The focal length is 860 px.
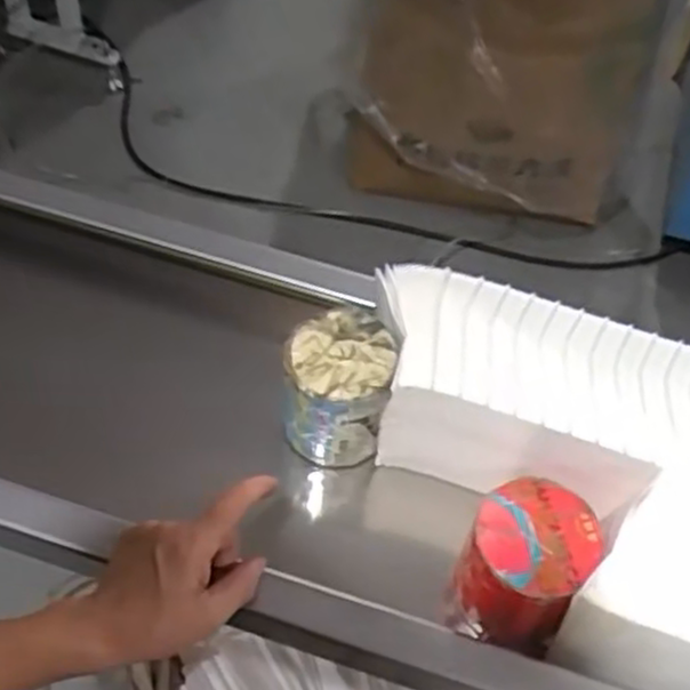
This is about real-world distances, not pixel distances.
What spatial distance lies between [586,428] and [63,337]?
549mm

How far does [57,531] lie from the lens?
56.7 centimetres

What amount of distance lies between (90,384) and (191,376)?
118mm

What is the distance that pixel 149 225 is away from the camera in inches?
28.67

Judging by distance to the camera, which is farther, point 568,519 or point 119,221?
point 119,221

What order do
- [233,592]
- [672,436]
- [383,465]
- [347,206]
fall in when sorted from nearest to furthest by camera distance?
[233,592]
[672,436]
[383,465]
[347,206]

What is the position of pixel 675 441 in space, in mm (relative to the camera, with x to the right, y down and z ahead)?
(224, 66, 581)

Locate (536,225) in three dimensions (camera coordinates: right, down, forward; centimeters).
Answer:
(46.2, -28.8, 209.2)

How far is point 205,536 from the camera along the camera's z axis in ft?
1.66

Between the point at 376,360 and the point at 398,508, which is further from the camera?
the point at 398,508

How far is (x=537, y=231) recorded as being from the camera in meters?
2.10

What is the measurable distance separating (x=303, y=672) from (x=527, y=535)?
374 millimetres

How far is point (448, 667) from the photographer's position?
1.755ft

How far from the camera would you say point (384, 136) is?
192.8 centimetres

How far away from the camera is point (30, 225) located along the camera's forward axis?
80.1cm

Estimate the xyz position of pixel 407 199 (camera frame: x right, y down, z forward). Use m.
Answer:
(0.152, -0.355, 2.112)

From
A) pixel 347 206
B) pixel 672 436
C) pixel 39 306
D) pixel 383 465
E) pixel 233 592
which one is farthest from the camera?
pixel 347 206

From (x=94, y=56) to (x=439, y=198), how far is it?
0.92 metres

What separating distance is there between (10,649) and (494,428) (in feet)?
1.10

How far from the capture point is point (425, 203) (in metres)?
2.11

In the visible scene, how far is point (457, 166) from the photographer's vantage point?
6.518ft

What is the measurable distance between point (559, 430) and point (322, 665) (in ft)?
1.33

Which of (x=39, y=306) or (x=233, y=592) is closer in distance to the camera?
(x=233, y=592)
